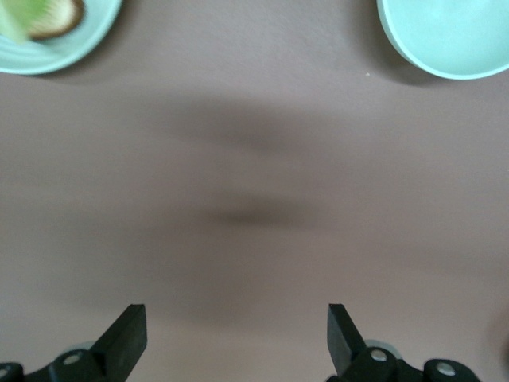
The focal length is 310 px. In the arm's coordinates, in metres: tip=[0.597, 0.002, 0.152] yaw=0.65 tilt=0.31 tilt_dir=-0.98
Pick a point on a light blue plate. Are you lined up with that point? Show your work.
Light blue plate: pixel (46, 56)
Going straight down, the gripper lands at: (249, 193)
Gap right in the image ≈ -0.167 m
Gap up in the image ≈ 0.132 m
Image right, in the arm's axes = (cos(yaw), sin(yaw)) = (cos(0.65), sin(0.65)) = (0.796, 0.605)
Image up, in the arm's axes = (-sin(yaw), cos(yaw)) = (-0.605, 0.796)
Move = gap right × image right + gap up × image up = -0.167 × (0.796, 0.605) + 0.132 × (-0.605, 0.796) = (-0.213, 0.004) m
Target = tip + move = (0.597, 0.002) + (-0.213, 0.004) = (0.384, 0.006) m
Length of the move = √((-0.213)² + 0.004²) = 0.213 m
Lined up (within 0.02 m)? 0.213 ≥ 0.02, so no
